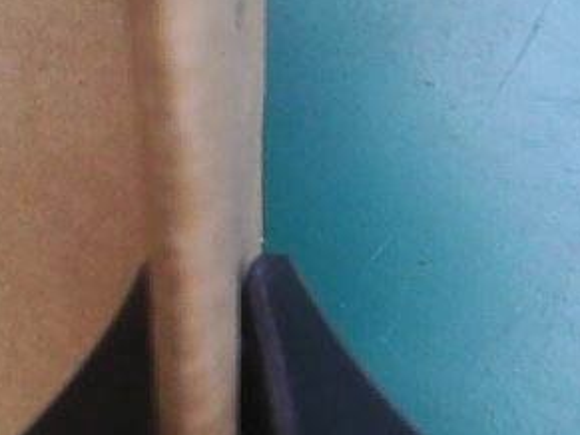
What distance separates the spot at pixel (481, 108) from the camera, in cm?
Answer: About 30.9 centimetres.
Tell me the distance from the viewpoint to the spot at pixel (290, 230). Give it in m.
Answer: About 0.319 metres.
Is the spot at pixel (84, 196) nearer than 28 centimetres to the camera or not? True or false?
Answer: True.
